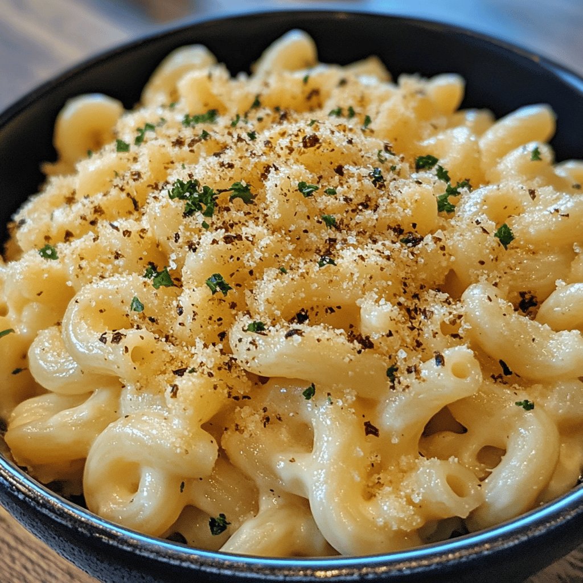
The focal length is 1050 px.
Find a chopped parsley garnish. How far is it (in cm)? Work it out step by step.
Location: (194, 197)
Edges: (172, 186), (214, 207)
Apparent size = √((214 − 172)² + (207 − 186)²) = 47 px
Actual size ≈ 1.1 cm
Depth = focal length × actual size / apparent size = 1050 × 1.1 / 47 = 24.6 cm
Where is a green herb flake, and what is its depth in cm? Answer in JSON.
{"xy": [200, 118], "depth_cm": 27.4}
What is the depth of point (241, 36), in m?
0.34
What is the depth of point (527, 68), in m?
0.32
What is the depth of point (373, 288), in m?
0.23
